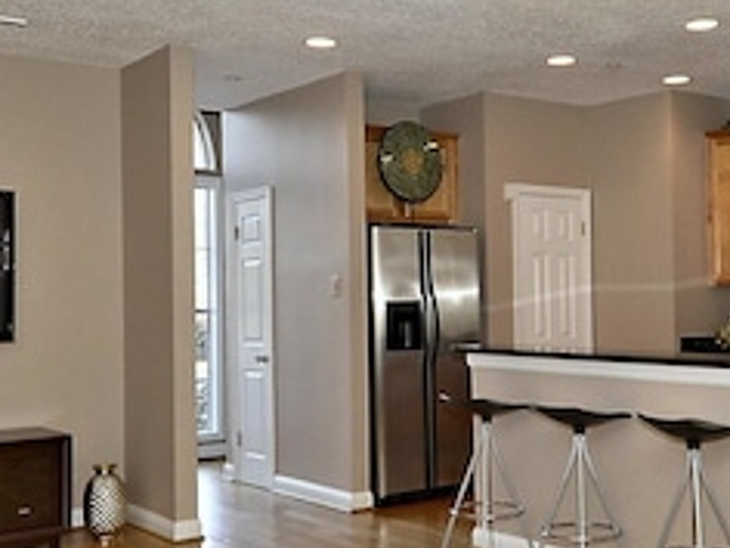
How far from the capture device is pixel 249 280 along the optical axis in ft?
24.9

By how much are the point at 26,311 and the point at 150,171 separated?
3.34 ft

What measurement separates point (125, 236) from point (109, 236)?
0.09m

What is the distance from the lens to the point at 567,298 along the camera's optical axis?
24.8 feet

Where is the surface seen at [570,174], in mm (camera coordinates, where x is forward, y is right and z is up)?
(7672, 1481, 708)

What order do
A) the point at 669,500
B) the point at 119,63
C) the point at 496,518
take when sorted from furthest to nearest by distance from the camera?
the point at 119,63, the point at 496,518, the point at 669,500

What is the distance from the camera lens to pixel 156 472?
6016 mm

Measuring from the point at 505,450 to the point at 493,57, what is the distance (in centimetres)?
228

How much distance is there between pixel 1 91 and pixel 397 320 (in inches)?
102

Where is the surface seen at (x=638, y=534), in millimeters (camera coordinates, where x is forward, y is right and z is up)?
(4621, 1192, -1129)

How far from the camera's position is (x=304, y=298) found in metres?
6.94

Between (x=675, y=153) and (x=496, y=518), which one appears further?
(x=675, y=153)

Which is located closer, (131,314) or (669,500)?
(669,500)

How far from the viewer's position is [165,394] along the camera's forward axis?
5.91 m

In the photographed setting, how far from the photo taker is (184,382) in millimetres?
5853

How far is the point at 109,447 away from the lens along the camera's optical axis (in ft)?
20.8

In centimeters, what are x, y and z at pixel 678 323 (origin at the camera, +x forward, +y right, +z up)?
(717, 213, -33)

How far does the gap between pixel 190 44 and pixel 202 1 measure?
88cm

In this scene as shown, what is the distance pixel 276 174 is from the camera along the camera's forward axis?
7286mm

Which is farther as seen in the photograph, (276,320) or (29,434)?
(276,320)

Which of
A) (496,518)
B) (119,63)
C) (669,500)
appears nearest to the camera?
(669,500)

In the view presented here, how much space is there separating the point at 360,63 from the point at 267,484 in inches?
114

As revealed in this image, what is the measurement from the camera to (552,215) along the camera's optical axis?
7571 millimetres
